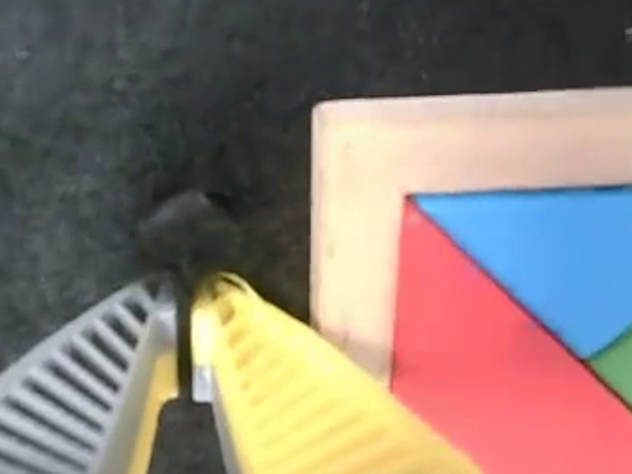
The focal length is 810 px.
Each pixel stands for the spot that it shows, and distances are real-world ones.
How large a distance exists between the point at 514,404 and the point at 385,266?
0.100ft

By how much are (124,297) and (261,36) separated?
4.0cm

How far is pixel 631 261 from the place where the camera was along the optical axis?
0.370 feet

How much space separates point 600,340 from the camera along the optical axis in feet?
0.389

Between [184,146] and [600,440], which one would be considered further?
[600,440]

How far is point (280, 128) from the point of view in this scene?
10.2 cm

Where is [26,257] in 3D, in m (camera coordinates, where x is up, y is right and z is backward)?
(-0.003, -0.039, -0.107)

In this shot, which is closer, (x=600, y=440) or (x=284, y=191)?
(x=284, y=191)

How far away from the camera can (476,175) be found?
0.344 ft

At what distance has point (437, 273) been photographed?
0.365 ft

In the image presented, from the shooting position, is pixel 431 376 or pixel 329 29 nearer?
pixel 329 29

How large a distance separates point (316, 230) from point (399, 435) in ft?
0.092

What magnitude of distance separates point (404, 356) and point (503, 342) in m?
0.014

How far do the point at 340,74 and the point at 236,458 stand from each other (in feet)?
0.154

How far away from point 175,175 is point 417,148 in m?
0.031

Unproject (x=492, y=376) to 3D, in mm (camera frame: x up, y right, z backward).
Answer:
(-19, 25, -121)

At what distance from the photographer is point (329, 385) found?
0.335 ft

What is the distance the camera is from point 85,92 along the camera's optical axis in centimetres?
9.7

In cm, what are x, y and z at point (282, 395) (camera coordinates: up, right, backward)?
(-1.9, -0.4, -10.1)

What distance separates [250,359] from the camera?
0.107 m

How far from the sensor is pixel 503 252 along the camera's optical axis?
0.110 m
